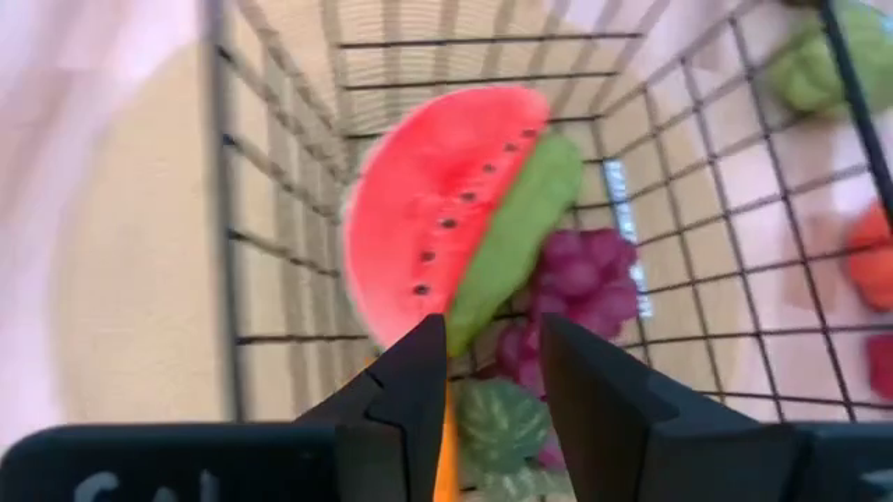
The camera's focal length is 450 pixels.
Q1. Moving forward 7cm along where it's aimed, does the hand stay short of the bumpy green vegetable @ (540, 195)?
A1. yes

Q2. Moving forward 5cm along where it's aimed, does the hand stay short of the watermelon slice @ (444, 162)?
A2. yes

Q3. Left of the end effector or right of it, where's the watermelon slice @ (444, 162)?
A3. left

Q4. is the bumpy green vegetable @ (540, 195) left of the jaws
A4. no

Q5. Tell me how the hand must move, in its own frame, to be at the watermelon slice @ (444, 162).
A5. 1.3cm left, 2.4cm up and 11.7cm forward

